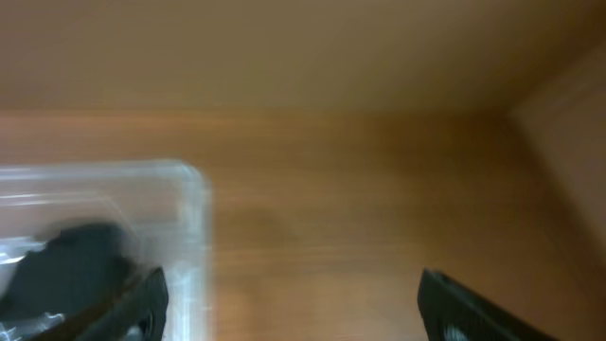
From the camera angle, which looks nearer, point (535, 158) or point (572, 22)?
point (572, 22)

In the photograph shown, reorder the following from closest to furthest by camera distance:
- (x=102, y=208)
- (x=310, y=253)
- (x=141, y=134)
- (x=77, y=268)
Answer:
1. (x=77, y=268)
2. (x=102, y=208)
3. (x=310, y=253)
4. (x=141, y=134)

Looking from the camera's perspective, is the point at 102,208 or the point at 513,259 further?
the point at 513,259

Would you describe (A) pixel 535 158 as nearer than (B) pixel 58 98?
No

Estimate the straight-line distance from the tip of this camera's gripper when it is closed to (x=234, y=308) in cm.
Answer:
30.9

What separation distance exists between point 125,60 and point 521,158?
2.341 ft

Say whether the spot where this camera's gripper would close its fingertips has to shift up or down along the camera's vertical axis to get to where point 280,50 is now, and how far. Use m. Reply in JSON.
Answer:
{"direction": "up", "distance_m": 0.202}

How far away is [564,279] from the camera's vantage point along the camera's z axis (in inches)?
18.86

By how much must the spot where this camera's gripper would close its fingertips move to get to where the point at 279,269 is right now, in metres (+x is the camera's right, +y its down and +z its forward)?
(-0.026, 0.095, 0.304)

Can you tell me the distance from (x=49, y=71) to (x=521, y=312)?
734 millimetres

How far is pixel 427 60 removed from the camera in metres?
0.487

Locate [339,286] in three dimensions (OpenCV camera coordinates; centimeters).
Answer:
(5.2, 15.4, 40.3)

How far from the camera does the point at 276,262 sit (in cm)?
40.3

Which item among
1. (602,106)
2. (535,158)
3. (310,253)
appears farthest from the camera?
(535,158)

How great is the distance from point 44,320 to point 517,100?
80.2cm

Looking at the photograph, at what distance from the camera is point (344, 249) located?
0.431 meters

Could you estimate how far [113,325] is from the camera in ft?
0.217

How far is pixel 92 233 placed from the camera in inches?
12.54

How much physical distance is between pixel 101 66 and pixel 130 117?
8.7cm

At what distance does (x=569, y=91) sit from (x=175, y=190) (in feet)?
2.320

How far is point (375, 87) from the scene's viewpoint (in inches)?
20.85

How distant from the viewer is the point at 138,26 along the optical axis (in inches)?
14.57

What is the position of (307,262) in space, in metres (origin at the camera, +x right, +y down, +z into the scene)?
(0.009, 0.125, 0.411)

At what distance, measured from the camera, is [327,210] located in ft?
1.505

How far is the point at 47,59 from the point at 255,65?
0.266 meters

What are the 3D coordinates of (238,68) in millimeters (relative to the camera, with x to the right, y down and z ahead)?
(-91, -148, 451)

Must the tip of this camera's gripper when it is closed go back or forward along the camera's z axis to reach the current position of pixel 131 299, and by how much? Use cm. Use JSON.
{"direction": "back", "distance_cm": 2.2}
